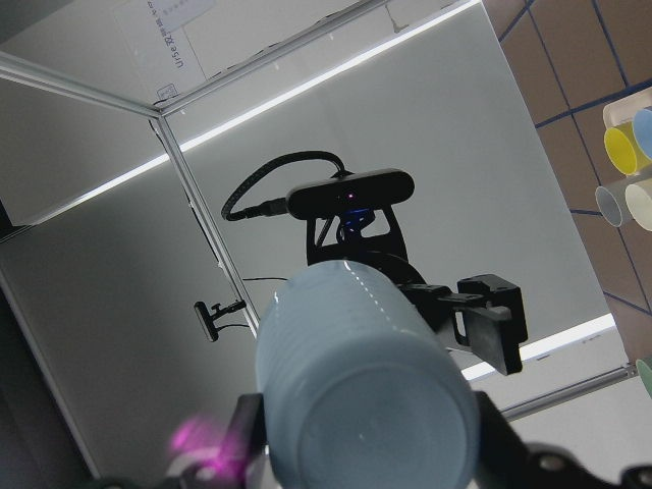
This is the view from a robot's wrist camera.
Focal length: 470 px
distance from camera to the spot at (371, 406):
0.13 metres
the spot at (458, 101) vs the spot at (308, 30) closest:
the spot at (308, 30)
distance from camera to the spot at (482, 219):
2.33 metres
dist the spot at (458, 101) to the spot at (587, 203):
1.27 metres
depth of the spot at (587, 203):
1.11 metres
depth difference (the spot at (56, 239) farther than the spot at (344, 475)):
2.46 metres
